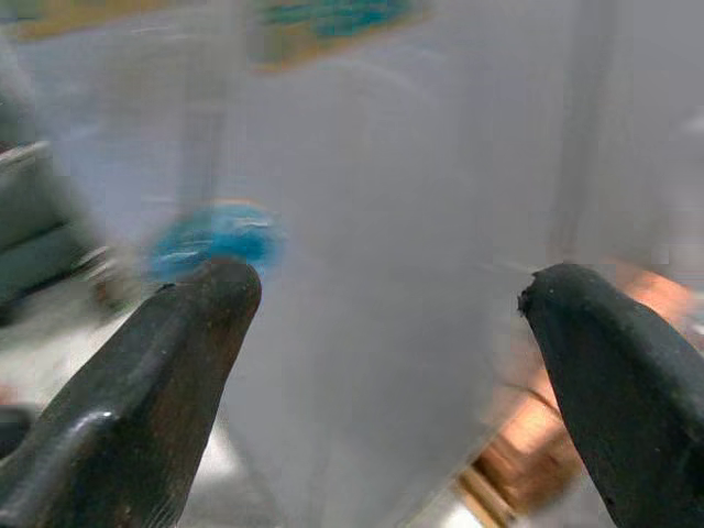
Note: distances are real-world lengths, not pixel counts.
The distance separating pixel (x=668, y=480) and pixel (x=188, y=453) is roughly 7.1cm.
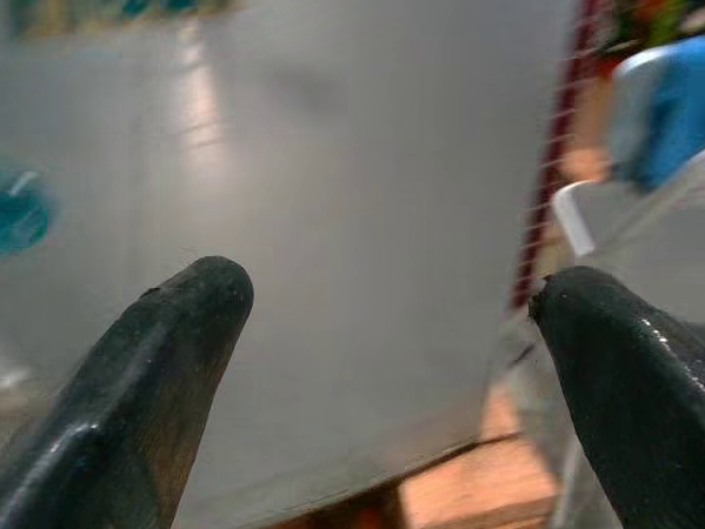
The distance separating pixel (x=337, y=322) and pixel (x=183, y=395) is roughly 31.3cm.
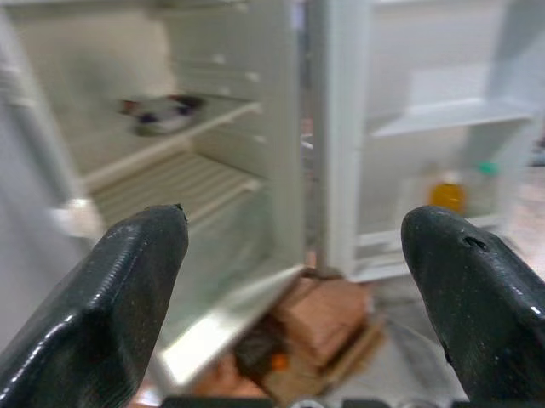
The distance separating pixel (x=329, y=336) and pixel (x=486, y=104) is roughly 59.2cm.
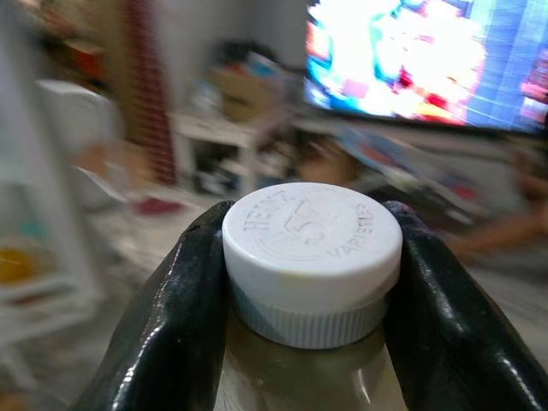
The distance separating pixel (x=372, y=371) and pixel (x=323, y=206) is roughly 3.7cm.
